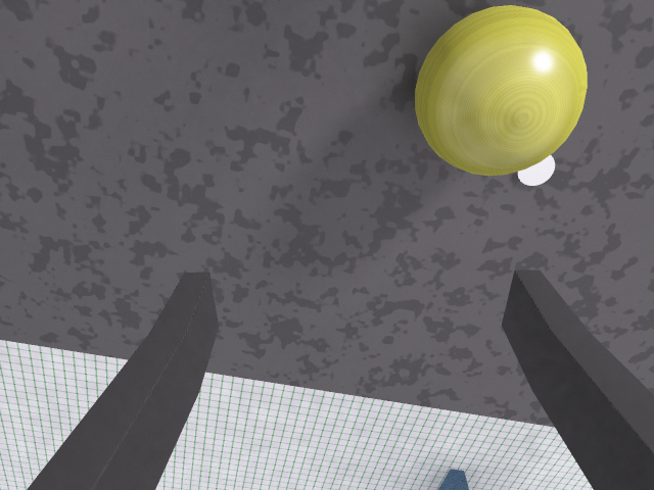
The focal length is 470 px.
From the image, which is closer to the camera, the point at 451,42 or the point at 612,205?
the point at 451,42

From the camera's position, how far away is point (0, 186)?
258 mm

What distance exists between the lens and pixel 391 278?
0.286 m

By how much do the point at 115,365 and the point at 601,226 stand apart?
4.672 feet

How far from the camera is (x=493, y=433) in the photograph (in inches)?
60.33

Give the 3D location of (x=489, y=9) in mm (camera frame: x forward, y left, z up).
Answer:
(179, -62, 90)

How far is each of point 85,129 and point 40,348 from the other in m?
1.377

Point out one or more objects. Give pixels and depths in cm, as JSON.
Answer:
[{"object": "coin", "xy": [538, 173], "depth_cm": 24.7}, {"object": "ball", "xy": [501, 90], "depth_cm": 16.5}]

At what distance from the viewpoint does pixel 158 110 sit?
9.26 inches

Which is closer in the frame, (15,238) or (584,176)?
(584,176)

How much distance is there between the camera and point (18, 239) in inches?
10.84

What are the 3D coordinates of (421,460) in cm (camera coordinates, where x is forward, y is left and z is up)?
(161.2, -32.4, -74.1)

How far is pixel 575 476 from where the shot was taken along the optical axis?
1645 millimetres

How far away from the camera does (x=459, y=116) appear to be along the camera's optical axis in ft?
0.576

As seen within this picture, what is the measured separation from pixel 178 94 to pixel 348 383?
21.9 centimetres

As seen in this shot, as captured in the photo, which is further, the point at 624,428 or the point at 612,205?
the point at 612,205

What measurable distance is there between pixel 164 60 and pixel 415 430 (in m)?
1.522

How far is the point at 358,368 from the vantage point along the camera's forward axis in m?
0.326
